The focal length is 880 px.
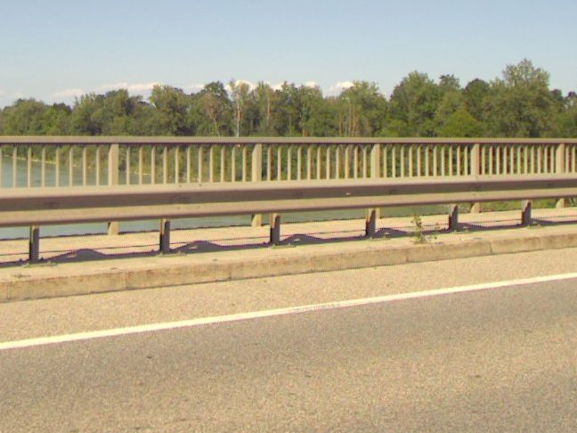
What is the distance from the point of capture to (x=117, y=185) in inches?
289

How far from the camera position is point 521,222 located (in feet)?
36.5

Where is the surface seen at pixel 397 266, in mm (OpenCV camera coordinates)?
(979, 431, 8602)

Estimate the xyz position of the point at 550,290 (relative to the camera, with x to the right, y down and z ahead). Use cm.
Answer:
(212, 55, 788)

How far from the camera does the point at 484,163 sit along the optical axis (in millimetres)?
12967

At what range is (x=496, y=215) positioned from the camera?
1174 cm

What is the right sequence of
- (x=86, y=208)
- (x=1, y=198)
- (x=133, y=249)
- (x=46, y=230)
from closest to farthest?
(x=1, y=198), (x=86, y=208), (x=133, y=249), (x=46, y=230)

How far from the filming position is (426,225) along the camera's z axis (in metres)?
9.98

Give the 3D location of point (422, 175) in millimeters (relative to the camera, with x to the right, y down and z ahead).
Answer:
(1414, -436, 9919)

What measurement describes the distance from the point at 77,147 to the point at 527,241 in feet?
17.1

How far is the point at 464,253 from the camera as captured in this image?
9.66 m

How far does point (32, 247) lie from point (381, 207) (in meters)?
5.61

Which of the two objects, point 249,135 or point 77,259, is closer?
point 77,259

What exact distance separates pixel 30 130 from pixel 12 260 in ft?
5.82

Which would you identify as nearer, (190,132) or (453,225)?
(190,132)

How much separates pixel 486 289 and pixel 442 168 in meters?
2.51

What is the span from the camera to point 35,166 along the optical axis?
8401 mm

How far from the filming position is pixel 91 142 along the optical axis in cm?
878

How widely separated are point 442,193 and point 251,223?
2119mm

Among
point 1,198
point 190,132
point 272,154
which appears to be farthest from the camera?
point 272,154

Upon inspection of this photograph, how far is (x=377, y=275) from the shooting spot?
8.11 metres

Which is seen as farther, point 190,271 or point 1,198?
point 190,271

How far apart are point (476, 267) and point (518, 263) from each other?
2.27 feet
